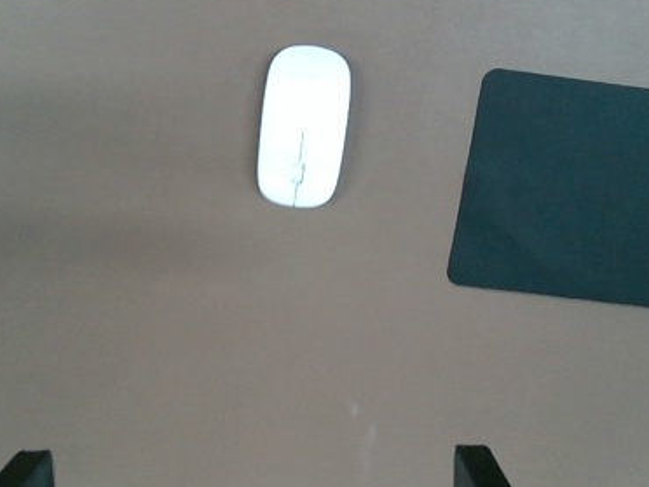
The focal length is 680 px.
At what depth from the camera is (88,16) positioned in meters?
0.449

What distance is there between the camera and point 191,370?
20.99 inches

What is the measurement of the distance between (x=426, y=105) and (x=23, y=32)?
0.937 feet

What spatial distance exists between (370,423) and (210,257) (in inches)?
7.37

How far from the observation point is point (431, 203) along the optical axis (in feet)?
1.638

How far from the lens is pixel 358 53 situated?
46.5 centimetres

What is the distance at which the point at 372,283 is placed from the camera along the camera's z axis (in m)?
0.517

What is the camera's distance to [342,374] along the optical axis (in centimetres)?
53.9

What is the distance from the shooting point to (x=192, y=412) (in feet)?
1.787

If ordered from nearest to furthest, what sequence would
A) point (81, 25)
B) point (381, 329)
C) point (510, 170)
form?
point (81, 25) < point (510, 170) < point (381, 329)

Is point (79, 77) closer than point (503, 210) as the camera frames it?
Yes

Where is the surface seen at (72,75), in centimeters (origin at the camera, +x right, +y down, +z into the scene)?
(-17.7, -11.8, 46.1)

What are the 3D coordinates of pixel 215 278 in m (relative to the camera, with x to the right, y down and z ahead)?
(-0.083, 0.026, 0.511)

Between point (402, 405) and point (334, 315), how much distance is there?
0.314 feet

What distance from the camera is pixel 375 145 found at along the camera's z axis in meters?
0.485

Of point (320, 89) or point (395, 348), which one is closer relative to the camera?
point (320, 89)

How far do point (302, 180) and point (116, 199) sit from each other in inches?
5.47

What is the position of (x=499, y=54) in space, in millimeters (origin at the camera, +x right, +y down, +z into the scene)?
(122, -132, 468)

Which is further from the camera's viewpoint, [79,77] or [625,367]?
[625,367]

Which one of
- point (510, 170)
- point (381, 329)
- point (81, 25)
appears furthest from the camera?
point (381, 329)

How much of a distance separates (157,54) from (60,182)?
0.388ft

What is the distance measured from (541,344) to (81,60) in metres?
0.404

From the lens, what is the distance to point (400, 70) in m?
0.469
